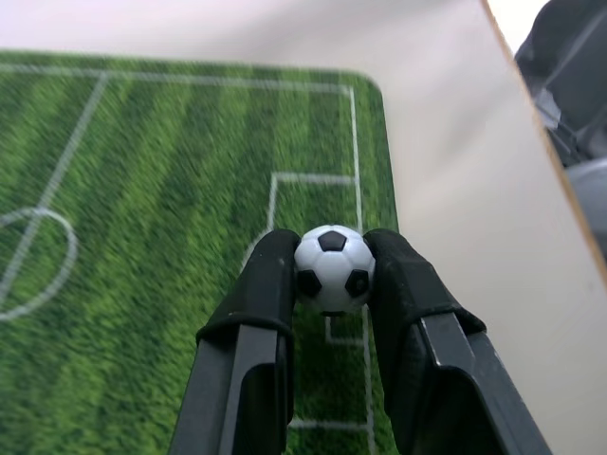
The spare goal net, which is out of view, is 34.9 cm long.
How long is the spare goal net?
The spare goal net is 34.9 cm long.
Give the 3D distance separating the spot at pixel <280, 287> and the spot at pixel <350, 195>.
Just about 7.2 centimetres.
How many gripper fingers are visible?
There are two gripper fingers.
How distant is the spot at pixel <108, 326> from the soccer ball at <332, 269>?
Close to 7.2 centimetres.
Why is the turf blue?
It's green, not blue.
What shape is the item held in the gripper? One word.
Sphere
